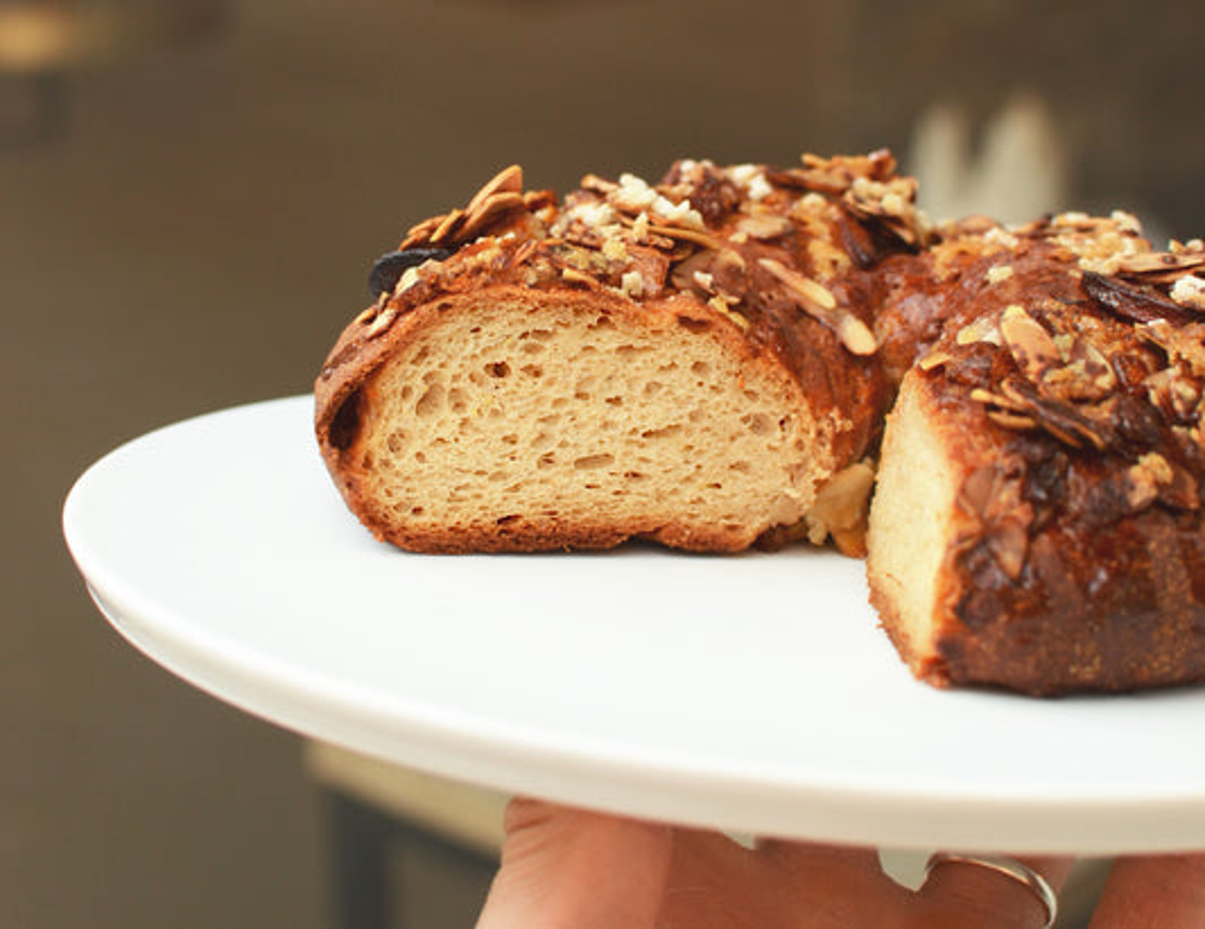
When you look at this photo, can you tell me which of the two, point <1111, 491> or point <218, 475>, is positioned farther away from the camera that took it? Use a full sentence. Between point <1111, 491> and point <218, 475>, the object deeper in the scene is point <218, 475>.
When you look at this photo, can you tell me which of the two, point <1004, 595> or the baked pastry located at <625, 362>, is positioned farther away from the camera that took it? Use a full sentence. Between point <1004, 595> and the baked pastry located at <625, 362>, the object deeper in the scene is the baked pastry located at <625, 362>.
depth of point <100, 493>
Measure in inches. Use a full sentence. Point <100, 493> lies at roughly 13.7 inches from the camera.
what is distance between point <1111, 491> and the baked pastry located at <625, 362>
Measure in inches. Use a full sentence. Taking depth into account, point <1111, 491> and the baked pastry located at <625, 362> are 3.5 inches apart.
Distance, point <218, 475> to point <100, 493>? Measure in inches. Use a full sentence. The segment joining point <218, 475> and point <100, 493> has a length of 1.0 inches.
